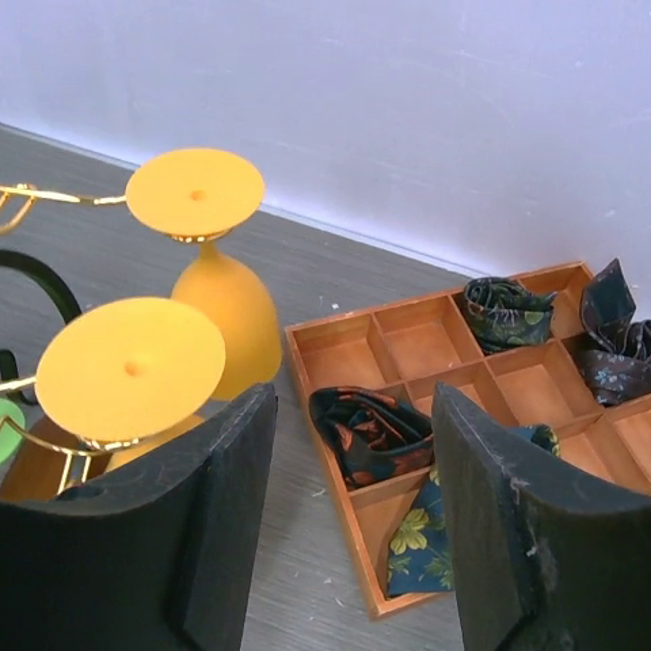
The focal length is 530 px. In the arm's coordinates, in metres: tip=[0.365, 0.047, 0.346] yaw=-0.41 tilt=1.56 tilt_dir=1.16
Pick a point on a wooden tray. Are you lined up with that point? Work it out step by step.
Wooden tray: at (411, 349)
Where the gripper would land if it went straight down: (313, 625)
Offset right in the image ≈ 0.089 m
Offset up in the image ≈ 0.257 m
Image right, in the arm's axes = (cos(yaw), sin(yaw)) = (cos(-0.41), sin(-0.41)) = (0.917, -0.399)
Image up, in the arm's axes = (-sin(yaw), cos(yaw)) = (0.399, 0.917)
Move = offset right × image right + offset up × image up = 0.089 × (0.917, -0.399) + 0.257 × (0.399, 0.917) = (0.184, 0.200) m
New position = tip + move = (0.365, 0.047) + (0.184, 0.200) = (0.549, 0.247) m
Length of the move = √(0.184² + 0.200²) = 0.272 m
Lined up (within 0.02 m)? 0.272 ≥ 0.02, so no
